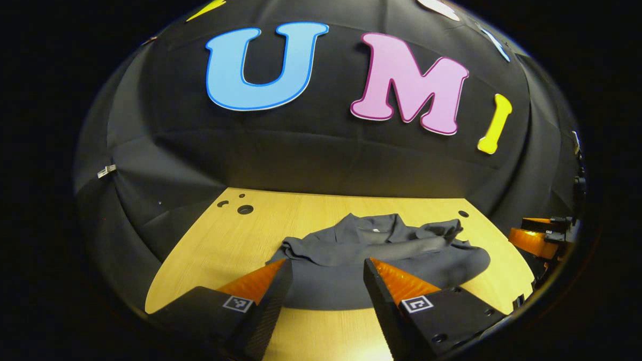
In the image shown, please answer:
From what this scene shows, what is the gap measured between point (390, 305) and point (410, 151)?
0.51 meters

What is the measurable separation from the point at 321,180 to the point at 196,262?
472 millimetres

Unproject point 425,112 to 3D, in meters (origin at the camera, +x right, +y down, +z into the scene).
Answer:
(0.297, -0.225, 0.389)

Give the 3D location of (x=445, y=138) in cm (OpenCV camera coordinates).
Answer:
(40.2, -16.1, 43.6)

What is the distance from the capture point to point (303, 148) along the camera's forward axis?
1.602 feet

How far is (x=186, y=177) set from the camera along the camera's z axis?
1.709 ft

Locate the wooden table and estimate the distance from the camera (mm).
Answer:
(221,245), 357 mm

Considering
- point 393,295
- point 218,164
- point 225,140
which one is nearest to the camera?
point 393,295

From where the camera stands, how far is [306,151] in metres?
0.50

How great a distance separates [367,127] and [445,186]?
44.4 cm

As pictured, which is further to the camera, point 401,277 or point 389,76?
point 389,76

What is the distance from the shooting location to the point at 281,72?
337 mm

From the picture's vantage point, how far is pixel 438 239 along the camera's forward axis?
1.217ft

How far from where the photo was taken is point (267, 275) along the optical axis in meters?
0.11

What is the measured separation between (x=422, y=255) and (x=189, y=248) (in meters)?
0.60

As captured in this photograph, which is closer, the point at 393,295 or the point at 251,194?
the point at 393,295

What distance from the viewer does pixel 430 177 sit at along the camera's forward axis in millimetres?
542

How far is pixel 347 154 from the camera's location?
1.643 ft
